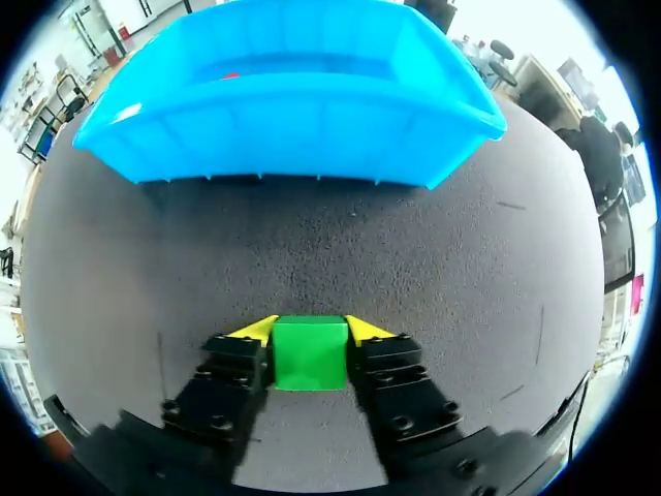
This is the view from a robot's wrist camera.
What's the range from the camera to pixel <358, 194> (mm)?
124 mm.
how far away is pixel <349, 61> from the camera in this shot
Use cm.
15.4 cm.
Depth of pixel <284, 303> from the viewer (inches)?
4.3 in.
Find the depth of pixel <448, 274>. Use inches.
4.5 in.
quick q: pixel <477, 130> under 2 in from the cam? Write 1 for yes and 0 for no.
0
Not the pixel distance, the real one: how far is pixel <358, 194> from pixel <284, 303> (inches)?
2.9 in.
